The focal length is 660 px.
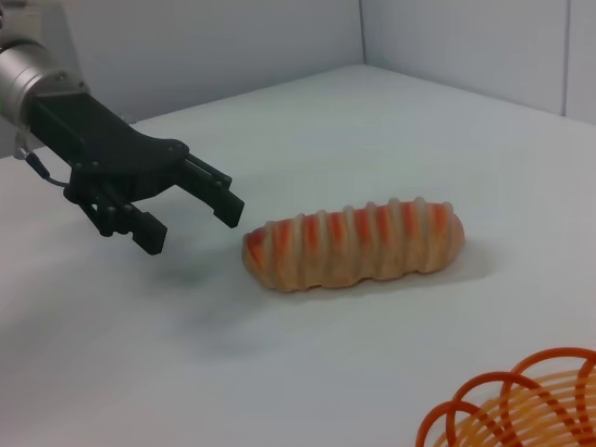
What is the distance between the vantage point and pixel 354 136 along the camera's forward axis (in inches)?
27.46

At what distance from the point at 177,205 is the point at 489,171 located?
0.276 metres

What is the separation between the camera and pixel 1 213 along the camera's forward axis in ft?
2.110

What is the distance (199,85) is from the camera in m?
0.908

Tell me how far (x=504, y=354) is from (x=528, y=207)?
177mm

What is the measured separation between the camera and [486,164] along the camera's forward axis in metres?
0.576

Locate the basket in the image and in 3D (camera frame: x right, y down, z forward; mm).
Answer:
(538,425), at (103, 87, 285)

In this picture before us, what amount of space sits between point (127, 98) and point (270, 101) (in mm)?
188

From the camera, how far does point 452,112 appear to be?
717 millimetres

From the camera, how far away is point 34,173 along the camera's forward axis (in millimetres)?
744

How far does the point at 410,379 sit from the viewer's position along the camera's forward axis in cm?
34.0

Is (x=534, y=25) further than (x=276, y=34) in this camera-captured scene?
No

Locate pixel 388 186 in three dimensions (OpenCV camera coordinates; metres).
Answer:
(0.078, -0.032, 0.566)

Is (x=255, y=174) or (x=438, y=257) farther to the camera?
(x=255, y=174)

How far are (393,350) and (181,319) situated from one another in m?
0.142

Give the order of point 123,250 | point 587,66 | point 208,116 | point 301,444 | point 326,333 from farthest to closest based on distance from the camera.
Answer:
point 208,116, point 587,66, point 123,250, point 326,333, point 301,444

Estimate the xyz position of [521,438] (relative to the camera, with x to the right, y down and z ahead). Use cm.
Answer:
(9.4, 9.1, 28.0)

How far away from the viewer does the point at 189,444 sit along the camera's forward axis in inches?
12.69
